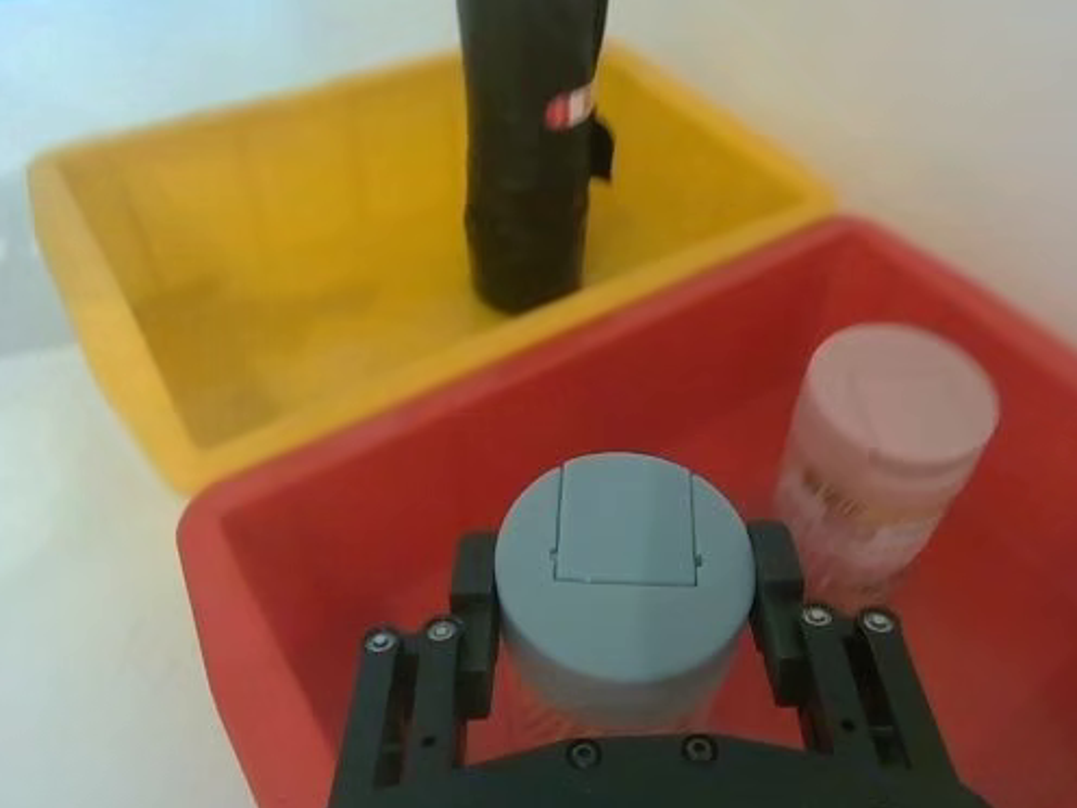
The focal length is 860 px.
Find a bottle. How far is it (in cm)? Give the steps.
Position in the image: (897, 411)
Opposite edges: (793, 423), (946, 505)
Apparent span = sqrt((946 - 793)**2 + (505 - 423)**2) = 174 px
True span ~ 4.4 cm
Distance from the camera = focal length * true span / apparent span = 860 * 4.4 / 174 = 21.7 cm
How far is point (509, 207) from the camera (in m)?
0.308
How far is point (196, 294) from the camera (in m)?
0.349
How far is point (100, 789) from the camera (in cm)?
22.3
